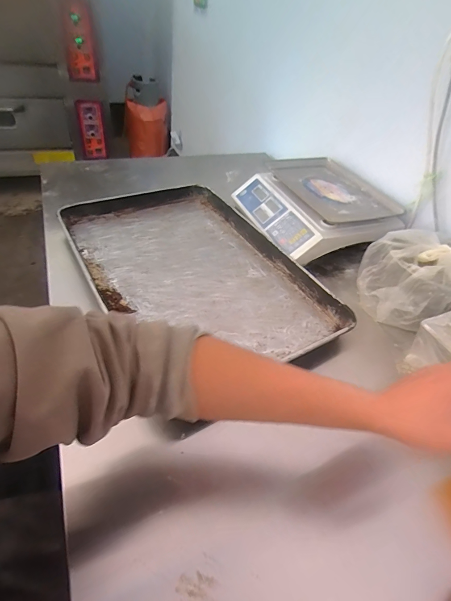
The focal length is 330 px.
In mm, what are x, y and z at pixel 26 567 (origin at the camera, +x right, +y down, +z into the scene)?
(-322, 432, 539)

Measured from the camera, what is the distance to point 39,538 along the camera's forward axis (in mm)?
572

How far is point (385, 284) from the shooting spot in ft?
2.178

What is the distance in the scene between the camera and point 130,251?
0.771 m

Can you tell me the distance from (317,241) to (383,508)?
50.8cm

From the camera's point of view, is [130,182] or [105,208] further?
[130,182]

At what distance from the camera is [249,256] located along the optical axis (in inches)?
31.31

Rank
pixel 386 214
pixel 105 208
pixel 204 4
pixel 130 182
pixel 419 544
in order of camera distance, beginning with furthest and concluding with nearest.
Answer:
1. pixel 204 4
2. pixel 130 182
3. pixel 105 208
4. pixel 386 214
5. pixel 419 544

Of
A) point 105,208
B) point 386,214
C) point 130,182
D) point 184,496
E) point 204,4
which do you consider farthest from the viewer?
point 204,4

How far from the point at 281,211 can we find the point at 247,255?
14.5 cm

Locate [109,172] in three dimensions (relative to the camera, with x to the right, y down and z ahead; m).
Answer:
(-0.377, -0.416, 1.087)

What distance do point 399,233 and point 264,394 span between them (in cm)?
52.3

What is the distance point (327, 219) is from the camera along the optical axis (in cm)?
76.7

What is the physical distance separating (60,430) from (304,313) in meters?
0.517

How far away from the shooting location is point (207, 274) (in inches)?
28.96

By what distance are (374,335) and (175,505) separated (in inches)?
19.08

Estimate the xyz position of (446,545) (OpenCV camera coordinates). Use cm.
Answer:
(30.9, 34.2, 46.7)

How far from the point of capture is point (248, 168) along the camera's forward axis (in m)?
1.221

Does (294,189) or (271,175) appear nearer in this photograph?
(294,189)

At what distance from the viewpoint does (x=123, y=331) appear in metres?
0.301

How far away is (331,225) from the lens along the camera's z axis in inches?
29.93

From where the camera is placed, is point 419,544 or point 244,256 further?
point 244,256

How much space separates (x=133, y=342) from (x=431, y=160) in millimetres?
734
